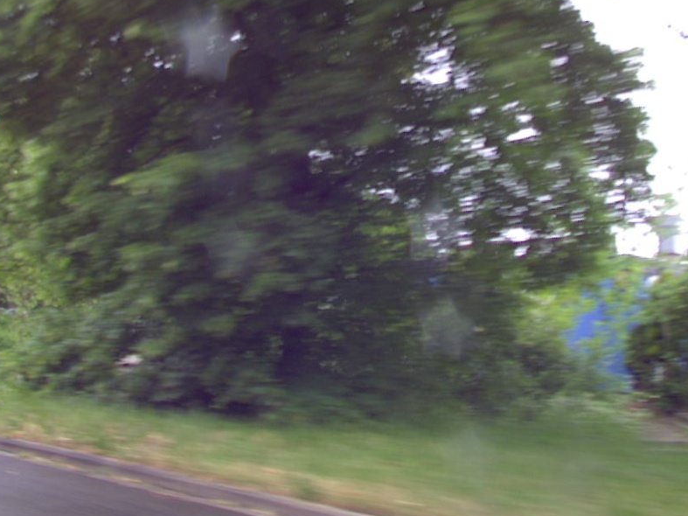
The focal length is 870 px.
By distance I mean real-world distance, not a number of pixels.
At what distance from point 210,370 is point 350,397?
5.39 feet

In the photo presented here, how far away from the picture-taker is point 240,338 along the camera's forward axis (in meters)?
9.48

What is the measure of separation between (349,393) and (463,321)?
2328mm

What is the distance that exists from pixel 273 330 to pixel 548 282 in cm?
620

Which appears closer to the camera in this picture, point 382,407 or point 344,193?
point 382,407

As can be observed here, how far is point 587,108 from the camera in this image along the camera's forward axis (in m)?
9.89

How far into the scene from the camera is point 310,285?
353 inches

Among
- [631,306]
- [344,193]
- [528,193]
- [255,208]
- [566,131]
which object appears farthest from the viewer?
[631,306]

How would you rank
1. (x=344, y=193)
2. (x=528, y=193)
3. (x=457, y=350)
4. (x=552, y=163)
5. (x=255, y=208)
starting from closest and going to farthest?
(x=255, y=208)
(x=457, y=350)
(x=344, y=193)
(x=552, y=163)
(x=528, y=193)

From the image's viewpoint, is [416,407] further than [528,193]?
No

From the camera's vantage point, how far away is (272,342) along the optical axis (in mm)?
9948

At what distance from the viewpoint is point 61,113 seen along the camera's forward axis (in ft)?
31.1

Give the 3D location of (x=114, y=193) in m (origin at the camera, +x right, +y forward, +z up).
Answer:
(-3.05, 11.49, 0.82)

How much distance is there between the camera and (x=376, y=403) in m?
9.19

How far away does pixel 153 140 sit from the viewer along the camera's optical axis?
12.7m

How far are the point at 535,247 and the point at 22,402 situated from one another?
8.38 metres

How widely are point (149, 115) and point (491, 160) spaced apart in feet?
20.9

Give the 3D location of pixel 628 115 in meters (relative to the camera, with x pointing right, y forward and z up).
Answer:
(3.59, 11.22, 1.76)

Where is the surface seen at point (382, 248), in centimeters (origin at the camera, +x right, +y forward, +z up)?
(43, 990, 10)

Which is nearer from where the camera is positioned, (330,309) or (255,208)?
(255,208)

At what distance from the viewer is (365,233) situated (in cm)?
992

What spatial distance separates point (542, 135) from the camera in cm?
1223

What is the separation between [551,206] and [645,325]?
11.4 metres
